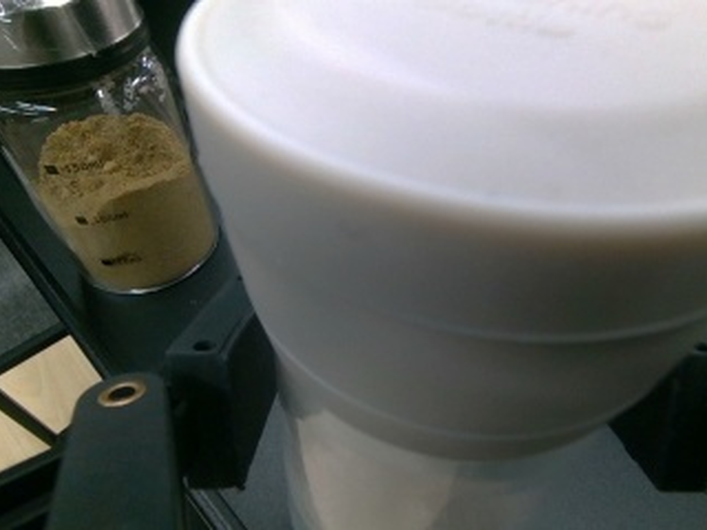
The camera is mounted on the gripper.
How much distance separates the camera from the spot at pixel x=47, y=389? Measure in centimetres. Maybe 49.8 cm.
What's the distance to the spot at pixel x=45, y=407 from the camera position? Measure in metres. Roughly 0.486 m.
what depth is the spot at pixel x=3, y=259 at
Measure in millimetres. The camera is 1531 mm from the spot at pixel x=3, y=259.
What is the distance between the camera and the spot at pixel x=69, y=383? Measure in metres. About 0.503 m from the camera.
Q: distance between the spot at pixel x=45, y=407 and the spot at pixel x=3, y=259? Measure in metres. roughly 1.307 m
